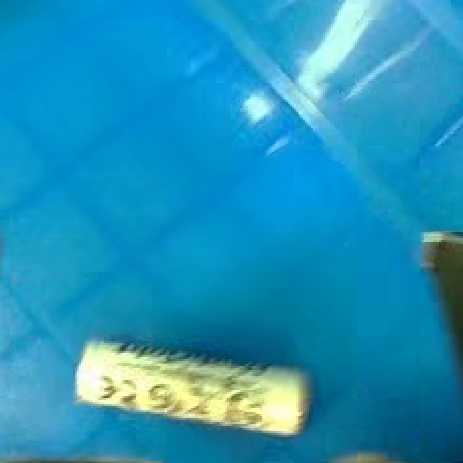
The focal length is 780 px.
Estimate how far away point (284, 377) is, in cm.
16.6
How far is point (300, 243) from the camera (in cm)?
18.0
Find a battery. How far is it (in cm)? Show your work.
Position in the image: (170, 383)
Opposite edges: (77, 368), (307, 406)
Size in pixels = √((307 − 77)² + (406 − 368)²) = 233 px
True size ≈ 4.9 cm
Distance = focal length × true size / size in pixels = 780 × 4.9 / 233 = 16.4 cm
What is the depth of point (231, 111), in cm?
18.9
